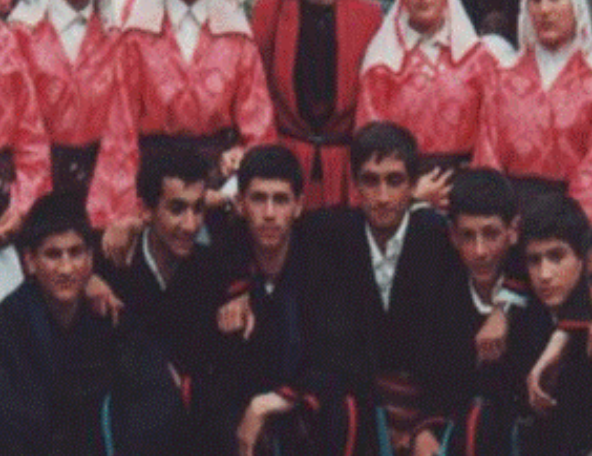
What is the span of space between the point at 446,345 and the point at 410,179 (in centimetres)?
46

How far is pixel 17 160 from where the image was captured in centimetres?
644

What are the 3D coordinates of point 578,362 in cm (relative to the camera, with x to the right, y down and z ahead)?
(69, 33, 559)

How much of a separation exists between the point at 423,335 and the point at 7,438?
3.65 ft

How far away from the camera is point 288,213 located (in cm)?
606

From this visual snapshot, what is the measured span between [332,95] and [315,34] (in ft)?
0.62

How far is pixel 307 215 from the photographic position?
623 centimetres

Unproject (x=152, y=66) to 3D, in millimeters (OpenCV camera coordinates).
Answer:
(-416, -468, 6616)

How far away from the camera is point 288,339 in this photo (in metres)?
6.03

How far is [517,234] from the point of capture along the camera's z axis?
239 inches

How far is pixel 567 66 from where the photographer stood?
253 inches

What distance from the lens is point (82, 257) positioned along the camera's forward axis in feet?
19.6

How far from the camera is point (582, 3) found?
6.43 meters

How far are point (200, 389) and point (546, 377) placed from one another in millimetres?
1029

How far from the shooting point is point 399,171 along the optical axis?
238 inches

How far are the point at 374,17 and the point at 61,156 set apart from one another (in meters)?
1.04

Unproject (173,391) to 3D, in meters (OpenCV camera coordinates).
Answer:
(-0.32, 0.43, 5.99)

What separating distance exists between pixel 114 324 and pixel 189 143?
2.46 ft

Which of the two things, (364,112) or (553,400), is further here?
(364,112)

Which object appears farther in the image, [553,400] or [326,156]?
[326,156]
